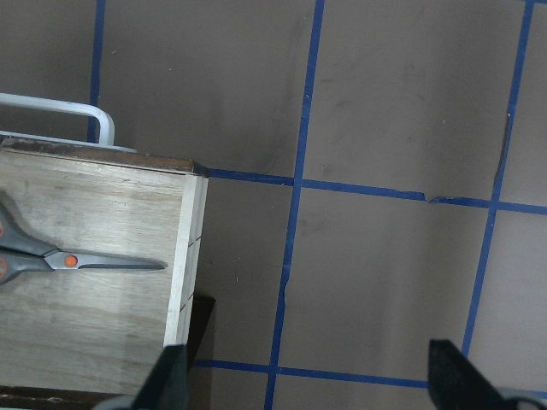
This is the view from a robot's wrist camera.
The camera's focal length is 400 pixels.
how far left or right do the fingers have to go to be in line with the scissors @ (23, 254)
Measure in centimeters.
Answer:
23.2 centimeters left
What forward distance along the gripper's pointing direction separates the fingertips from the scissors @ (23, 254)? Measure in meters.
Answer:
roughly 0.182 meters
